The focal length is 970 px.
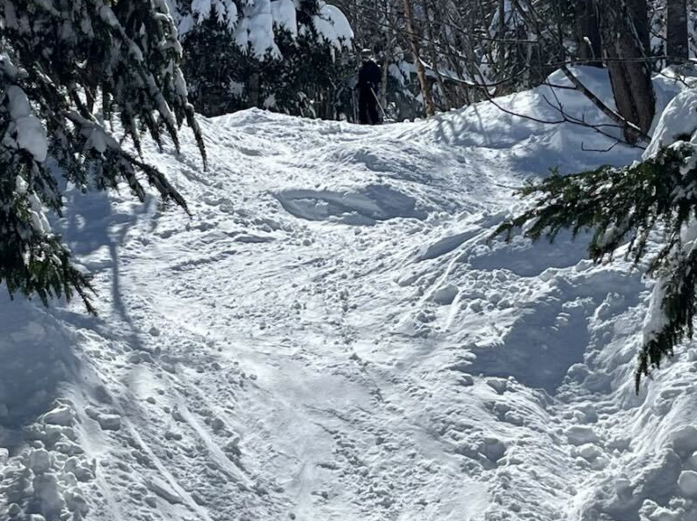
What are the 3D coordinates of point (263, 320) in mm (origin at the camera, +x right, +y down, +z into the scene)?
(-690, 486, 7885)

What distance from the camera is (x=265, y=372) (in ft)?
22.7

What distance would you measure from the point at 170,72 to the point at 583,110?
23.9 ft

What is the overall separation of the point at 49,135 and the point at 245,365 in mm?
2088

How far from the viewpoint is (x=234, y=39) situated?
19632mm

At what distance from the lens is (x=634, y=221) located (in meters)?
4.51

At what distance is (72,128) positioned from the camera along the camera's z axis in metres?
6.09

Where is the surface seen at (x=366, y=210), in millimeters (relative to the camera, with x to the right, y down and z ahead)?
(201, -541, 10464)

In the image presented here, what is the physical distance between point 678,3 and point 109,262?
8.60 m

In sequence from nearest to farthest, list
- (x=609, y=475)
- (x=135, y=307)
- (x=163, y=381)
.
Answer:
1. (x=609, y=475)
2. (x=163, y=381)
3. (x=135, y=307)

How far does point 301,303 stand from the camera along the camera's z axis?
820 cm

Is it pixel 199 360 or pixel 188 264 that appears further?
pixel 188 264

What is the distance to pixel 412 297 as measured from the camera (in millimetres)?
7953

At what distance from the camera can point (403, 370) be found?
6799mm

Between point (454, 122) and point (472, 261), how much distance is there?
5.49 m

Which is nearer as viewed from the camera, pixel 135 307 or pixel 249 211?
pixel 135 307

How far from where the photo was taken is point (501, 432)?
5.87m

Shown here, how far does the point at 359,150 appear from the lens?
1218cm

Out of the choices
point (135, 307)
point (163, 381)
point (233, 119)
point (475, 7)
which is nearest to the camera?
point (163, 381)

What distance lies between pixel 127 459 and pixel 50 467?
476 millimetres

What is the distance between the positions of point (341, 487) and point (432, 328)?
2062mm

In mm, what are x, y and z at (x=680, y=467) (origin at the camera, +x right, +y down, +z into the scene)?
(1763, 1101, 5049)
